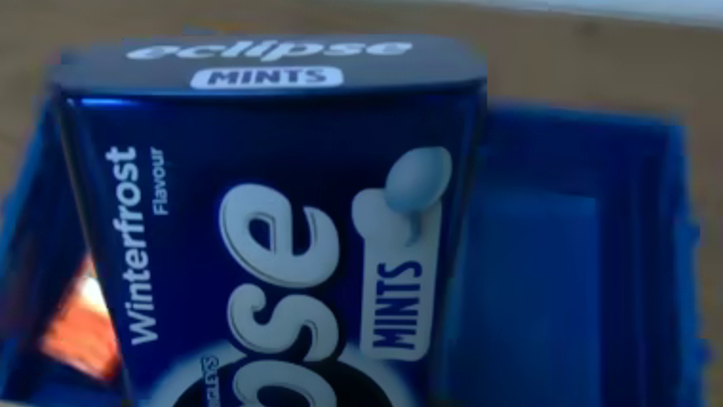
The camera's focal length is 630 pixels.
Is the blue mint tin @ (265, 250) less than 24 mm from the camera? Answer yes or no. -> no
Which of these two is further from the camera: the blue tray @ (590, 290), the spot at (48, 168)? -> the blue tray @ (590, 290)
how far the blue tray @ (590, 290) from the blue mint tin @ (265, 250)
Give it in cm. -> 31.6 cm
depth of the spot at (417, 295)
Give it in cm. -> 6.1 cm
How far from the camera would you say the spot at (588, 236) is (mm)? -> 353 mm
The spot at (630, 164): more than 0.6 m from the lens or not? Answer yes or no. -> no
